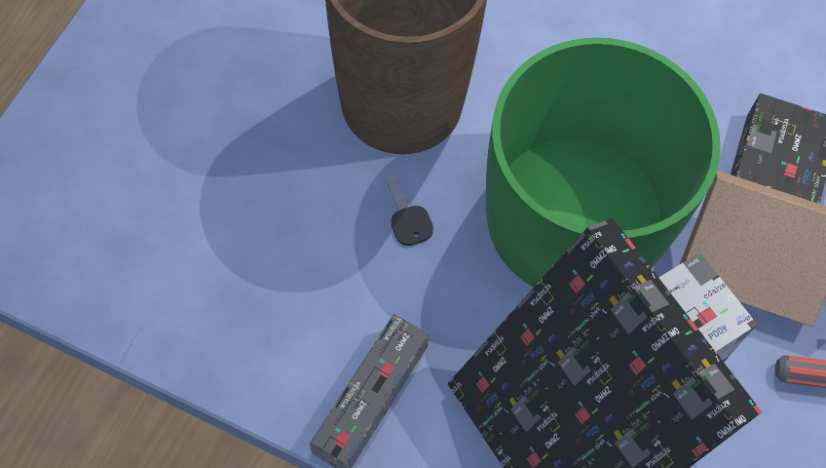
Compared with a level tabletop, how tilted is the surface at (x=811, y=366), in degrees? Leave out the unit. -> 8
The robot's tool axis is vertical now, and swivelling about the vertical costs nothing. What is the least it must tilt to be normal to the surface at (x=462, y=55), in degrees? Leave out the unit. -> 88
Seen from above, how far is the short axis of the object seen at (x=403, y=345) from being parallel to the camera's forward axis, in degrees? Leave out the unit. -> 59
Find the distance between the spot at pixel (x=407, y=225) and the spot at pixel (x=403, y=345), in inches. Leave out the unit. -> 3.8
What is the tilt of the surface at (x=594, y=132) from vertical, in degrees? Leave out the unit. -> 6
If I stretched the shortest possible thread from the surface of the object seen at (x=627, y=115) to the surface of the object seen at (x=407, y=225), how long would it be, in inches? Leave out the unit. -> 1.4
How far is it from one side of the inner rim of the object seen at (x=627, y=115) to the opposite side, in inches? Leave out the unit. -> 5.0
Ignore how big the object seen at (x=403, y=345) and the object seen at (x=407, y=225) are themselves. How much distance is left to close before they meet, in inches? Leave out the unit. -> 2.3
